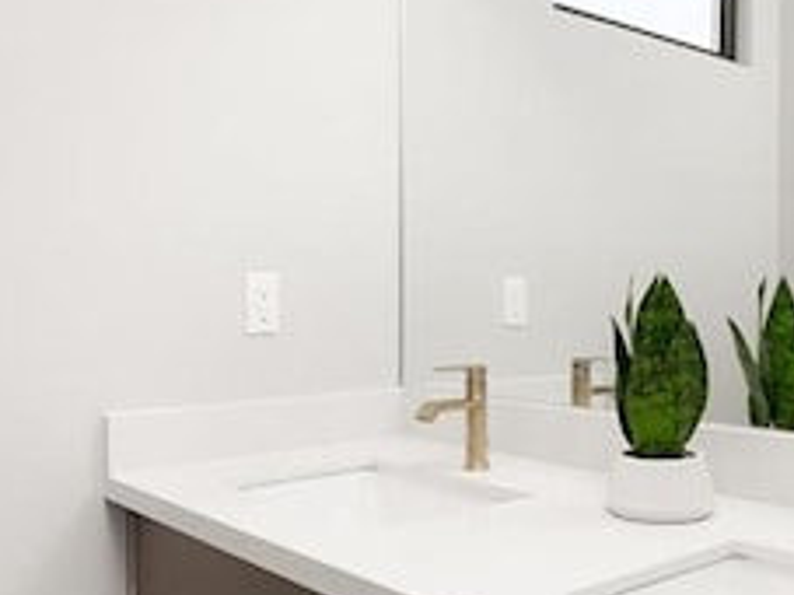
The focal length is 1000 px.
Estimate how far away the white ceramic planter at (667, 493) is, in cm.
120.0
